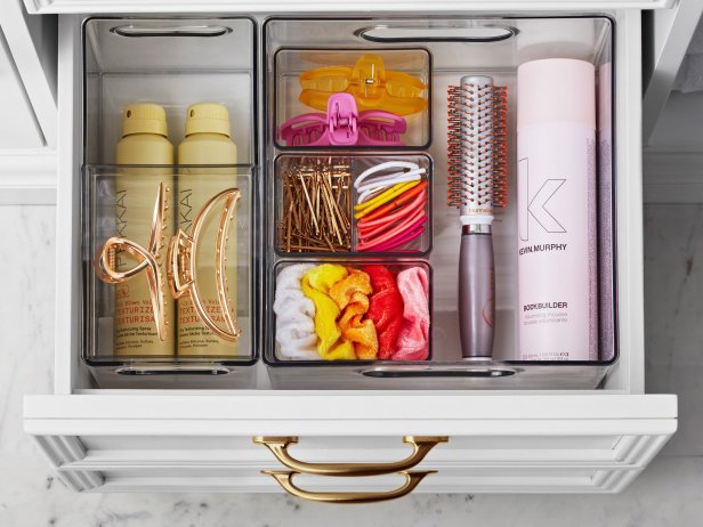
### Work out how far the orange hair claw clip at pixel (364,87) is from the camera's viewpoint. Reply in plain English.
The z-distance from the camera to the orange hair claw clip at pixel (364,87) is 128 cm.

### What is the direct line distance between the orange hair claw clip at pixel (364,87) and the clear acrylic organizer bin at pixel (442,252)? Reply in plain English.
A straight line from the orange hair claw clip at pixel (364,87) to the clear acrylic organizer bin at pixel (442,252) would be 15 cm long.

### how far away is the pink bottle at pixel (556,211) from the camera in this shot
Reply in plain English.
The depth of the pink bottle at pixel (556,211) is 124 cm.

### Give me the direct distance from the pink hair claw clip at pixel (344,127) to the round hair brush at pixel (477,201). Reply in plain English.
Measured in 3D, the distance from the pink hair claw clip at pixel (344,127) to the round hair brush at pixel (477,201) is 12 cm.

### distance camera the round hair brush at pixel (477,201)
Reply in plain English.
The round hair brush at pixel (477,201) lies at roughly 127 cm from the camera.

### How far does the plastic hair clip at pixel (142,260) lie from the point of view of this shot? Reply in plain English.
From the viewpoint of this photo, the plastic hair clip at pixel (142,260) is 123 cm away.

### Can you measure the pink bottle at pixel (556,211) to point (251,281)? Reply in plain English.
Between the pink bottle at pixel (556,211) and point (251,281), the distance is 25 cm.

